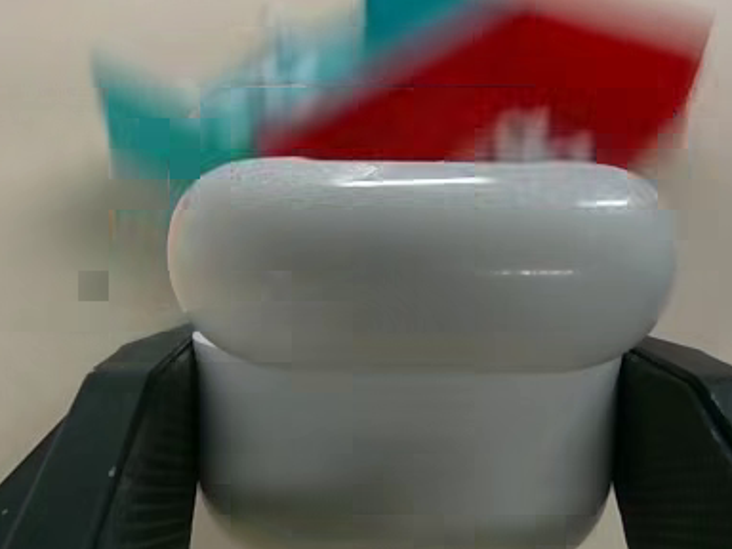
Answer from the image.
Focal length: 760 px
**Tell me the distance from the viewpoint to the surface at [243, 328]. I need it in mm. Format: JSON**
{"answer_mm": 81}

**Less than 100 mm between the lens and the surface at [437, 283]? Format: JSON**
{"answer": true}

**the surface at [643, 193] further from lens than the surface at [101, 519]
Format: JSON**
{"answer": true}

